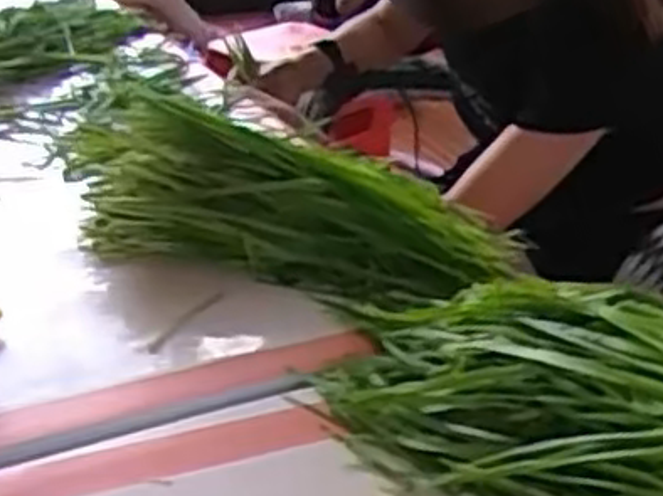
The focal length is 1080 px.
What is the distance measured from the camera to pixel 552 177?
1204 mm

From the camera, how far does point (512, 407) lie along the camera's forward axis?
23.15 inches

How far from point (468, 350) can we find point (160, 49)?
2.286ft

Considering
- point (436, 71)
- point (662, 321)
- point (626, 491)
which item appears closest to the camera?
point (626, 491)

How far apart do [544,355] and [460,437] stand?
0.217 ft

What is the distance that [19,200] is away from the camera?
2.920 ft

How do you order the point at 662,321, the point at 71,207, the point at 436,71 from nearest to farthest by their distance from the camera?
the point at 662,321, the point at 71,207, the point at 436,71

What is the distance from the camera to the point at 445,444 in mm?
611

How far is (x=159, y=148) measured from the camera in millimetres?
807

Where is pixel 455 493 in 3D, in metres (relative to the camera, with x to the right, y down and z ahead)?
(0.069, 0.137, 0.602)

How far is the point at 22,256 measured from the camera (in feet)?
2.820

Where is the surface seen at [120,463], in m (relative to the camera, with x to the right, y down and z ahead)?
(-0.120, 0.122, 0.596)

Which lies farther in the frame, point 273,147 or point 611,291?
point 273,147

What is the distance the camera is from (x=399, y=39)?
149.8cm

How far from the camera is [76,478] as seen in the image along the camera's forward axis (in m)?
0.585

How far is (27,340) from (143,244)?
0.412ft

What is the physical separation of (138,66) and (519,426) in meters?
0.715

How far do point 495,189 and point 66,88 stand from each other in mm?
475

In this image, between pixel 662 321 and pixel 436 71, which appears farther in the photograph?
pixel 436 71

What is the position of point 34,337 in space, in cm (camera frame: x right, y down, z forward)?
(-23.4, 7.0, 82.9)

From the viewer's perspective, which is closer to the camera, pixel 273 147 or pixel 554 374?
pixel 554 374

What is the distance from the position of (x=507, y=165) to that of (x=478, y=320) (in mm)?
554

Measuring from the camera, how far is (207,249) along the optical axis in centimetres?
78.6
